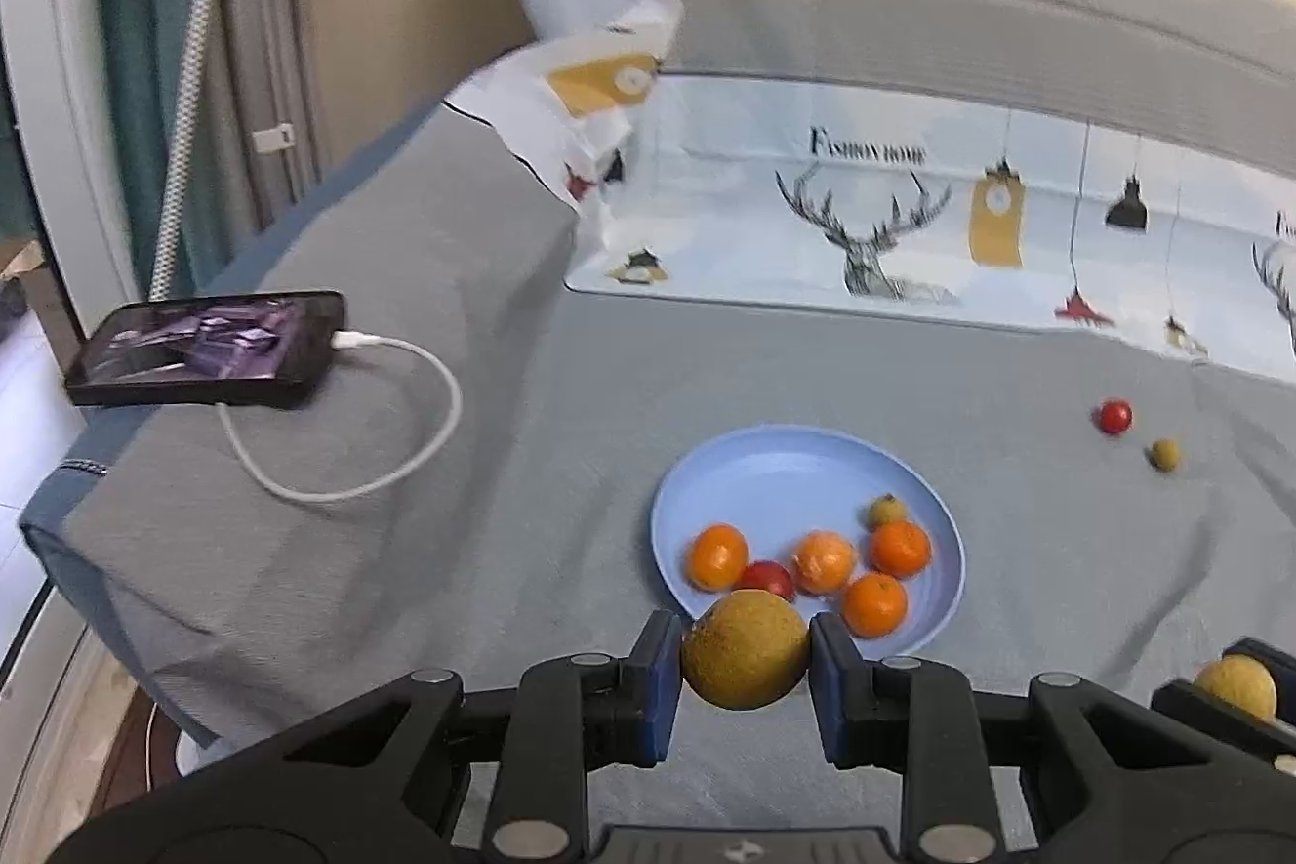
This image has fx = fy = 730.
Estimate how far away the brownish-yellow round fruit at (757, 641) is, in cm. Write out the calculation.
True size: about 2.4 cm
Endpoints: (702, 697), (792, 607)
Size in the image = sqrt((792 - 702)^2 + (697 - 607)^2) = 127 px
Distance from the camera = focal length * true size / size in the image = 730 * 2.4 / 127 = 13.8 cm
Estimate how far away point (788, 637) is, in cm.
13.2
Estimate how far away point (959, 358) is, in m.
0.640
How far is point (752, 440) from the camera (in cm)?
50.0
